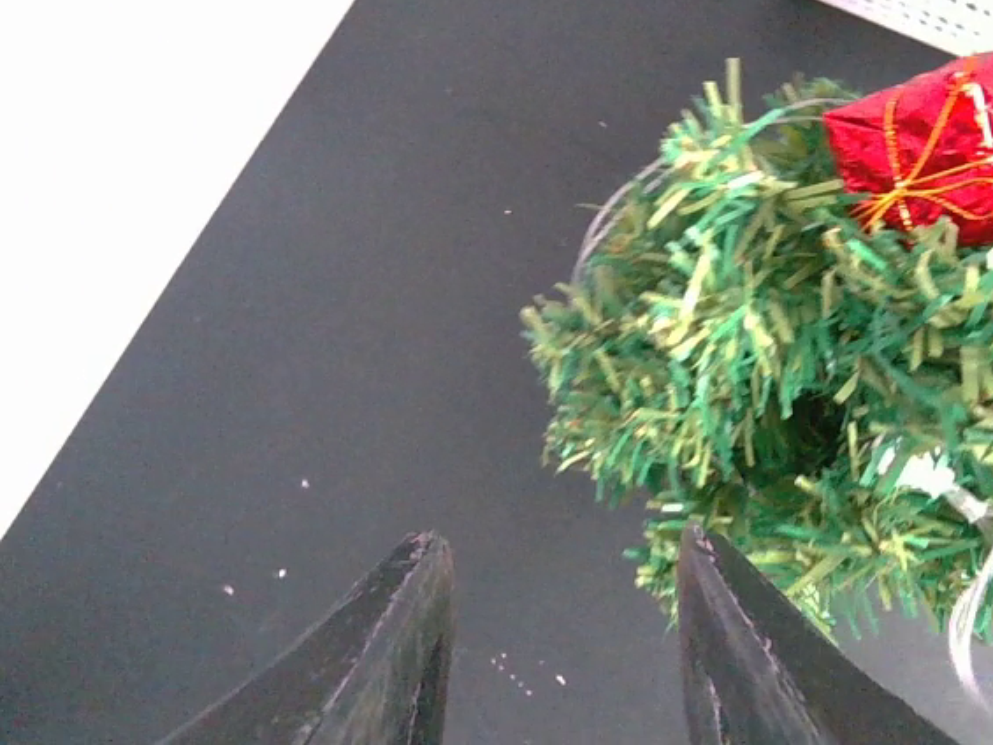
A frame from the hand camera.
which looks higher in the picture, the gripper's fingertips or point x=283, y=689 the gripper's fingertips
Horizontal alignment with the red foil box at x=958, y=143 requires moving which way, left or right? right
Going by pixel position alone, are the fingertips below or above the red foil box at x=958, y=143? below
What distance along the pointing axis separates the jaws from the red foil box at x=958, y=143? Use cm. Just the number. 6.3
